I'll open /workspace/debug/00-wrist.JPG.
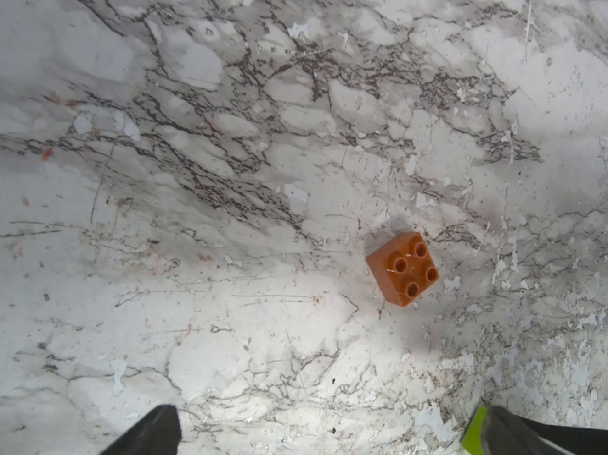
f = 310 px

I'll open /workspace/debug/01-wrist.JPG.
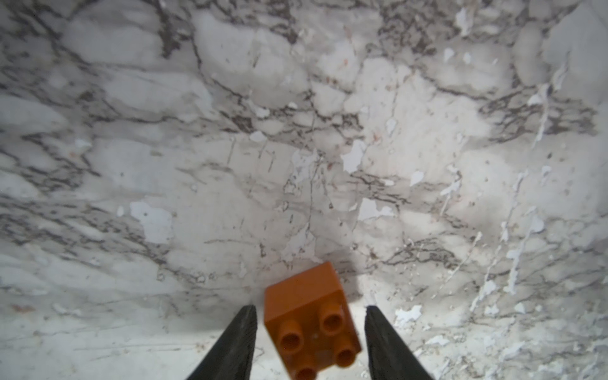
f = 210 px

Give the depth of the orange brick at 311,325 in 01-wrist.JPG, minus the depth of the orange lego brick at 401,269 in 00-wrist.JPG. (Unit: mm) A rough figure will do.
-99 mm
